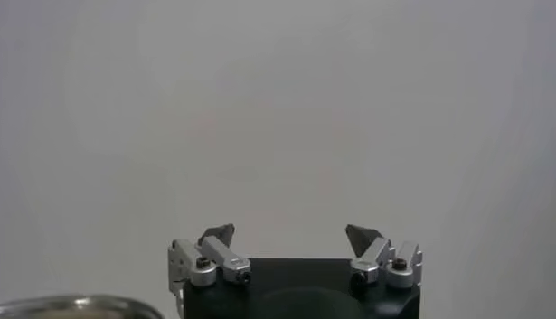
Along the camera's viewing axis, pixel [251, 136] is 47cm out.
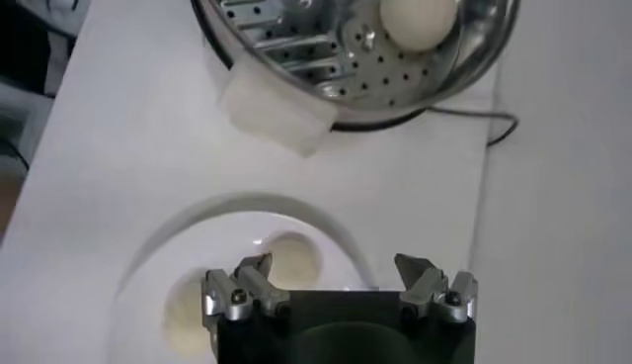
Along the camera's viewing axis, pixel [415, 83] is 34cm out.
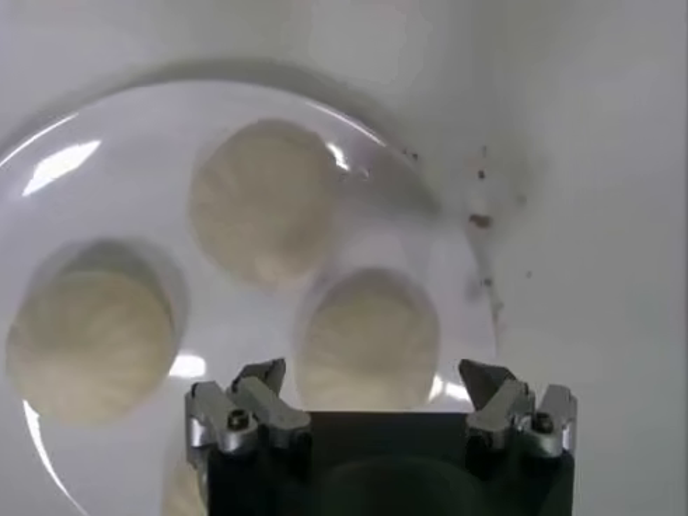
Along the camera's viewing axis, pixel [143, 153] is 26cm out.
